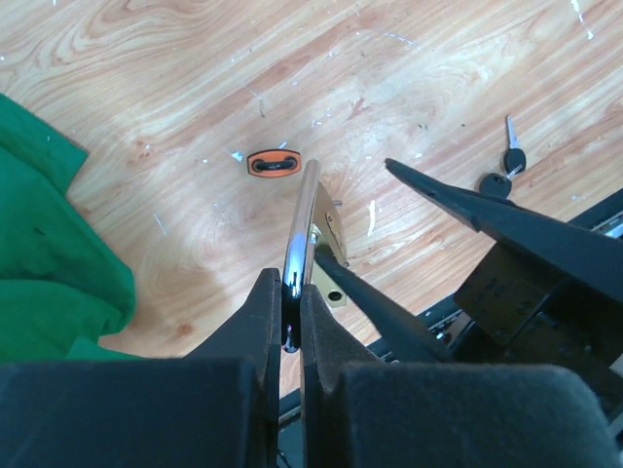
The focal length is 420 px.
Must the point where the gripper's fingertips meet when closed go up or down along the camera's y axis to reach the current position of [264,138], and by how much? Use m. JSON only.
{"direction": "up", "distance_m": 0.105}

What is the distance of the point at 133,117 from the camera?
1.179ft

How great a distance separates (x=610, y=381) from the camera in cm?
14.3

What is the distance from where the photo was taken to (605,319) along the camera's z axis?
16.2cm

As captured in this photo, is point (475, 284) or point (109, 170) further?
point (109, 170)

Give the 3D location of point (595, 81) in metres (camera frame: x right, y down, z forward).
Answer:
(0.264, -0.142, 0.399)

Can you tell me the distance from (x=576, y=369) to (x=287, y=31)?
0.325m

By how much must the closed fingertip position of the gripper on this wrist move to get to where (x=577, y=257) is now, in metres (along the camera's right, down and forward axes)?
(0.102, -0.011, 0.005)

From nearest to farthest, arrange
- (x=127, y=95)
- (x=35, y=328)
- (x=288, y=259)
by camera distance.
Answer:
(x=288, y=259) → (x=35, y=328) → (x=127, y=95)

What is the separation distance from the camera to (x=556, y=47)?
0.388m

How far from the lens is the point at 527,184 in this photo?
1.348 feet

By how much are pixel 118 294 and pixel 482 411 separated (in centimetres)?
39.6

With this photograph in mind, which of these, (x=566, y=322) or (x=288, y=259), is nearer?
(x=288, y=259)

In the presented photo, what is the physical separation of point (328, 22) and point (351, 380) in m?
0.381

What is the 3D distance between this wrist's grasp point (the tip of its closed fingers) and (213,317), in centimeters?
27.5

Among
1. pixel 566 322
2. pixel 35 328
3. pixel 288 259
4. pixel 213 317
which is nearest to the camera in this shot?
pixel 288 259

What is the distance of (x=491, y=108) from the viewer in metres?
0.393

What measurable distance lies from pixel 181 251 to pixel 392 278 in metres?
0.204

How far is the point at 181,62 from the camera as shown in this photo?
0.355 m

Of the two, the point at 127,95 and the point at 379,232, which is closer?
the point at 127,95

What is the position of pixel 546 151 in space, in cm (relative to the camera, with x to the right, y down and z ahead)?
(22.4, -7.8, 40.7)

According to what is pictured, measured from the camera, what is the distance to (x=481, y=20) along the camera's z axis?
1.236 feet

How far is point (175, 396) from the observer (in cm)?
3.3

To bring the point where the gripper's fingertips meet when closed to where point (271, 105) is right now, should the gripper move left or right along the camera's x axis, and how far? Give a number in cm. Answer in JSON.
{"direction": "left", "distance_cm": 3.0}

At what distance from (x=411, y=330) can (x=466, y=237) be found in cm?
25.9

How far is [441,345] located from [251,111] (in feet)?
0.869

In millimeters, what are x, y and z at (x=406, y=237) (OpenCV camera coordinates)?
(91, 3, 408)
